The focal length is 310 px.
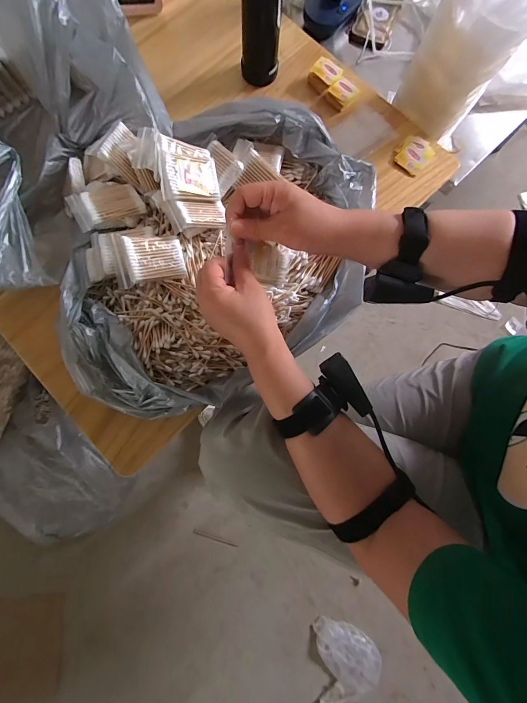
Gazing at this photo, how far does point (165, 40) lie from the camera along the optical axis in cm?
60.1

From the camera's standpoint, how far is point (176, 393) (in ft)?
1.21

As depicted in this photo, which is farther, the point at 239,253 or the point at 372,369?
the point at 372,369

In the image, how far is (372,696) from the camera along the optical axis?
0.86 metres

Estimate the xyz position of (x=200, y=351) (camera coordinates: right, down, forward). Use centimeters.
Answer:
(-8.4, 0.0, 41.5)

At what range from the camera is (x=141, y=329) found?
42.0cm

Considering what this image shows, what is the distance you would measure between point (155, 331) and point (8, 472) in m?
0.67

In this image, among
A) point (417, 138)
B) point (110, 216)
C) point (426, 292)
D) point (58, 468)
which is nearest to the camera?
point (426, 292)

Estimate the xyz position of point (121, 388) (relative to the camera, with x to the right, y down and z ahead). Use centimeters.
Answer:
(-18.4, 4.7, 40.7)

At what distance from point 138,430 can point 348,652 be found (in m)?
0.90

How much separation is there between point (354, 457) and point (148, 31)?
0.84 m

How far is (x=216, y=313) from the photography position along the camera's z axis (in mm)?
329

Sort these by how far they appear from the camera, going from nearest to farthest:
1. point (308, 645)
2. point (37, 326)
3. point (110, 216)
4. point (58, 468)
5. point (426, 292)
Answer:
1. point (426, 292)
2. point (110, 216)
3. point (37, 326)
4. point (58, 468)
5. point (308, 645)

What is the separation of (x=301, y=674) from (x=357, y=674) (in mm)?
157

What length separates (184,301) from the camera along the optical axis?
1.406ft

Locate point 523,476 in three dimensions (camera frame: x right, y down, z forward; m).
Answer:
(0.220, 0.106, 0.266)

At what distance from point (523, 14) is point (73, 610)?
1.47 m

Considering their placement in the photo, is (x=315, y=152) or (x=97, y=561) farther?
(x=97, y=561)

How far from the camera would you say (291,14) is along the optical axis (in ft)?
2.32

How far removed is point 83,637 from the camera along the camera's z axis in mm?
796

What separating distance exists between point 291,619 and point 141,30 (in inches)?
55.62

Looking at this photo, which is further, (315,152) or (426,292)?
(315,152)

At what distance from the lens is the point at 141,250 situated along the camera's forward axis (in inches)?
15.69
